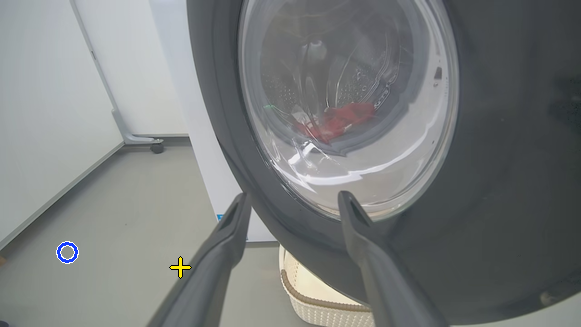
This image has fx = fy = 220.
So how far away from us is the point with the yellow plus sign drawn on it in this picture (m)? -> About 0.521 m
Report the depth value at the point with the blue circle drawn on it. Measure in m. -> About 0.498 m
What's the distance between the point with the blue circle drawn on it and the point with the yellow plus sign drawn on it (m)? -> About 0.270 m
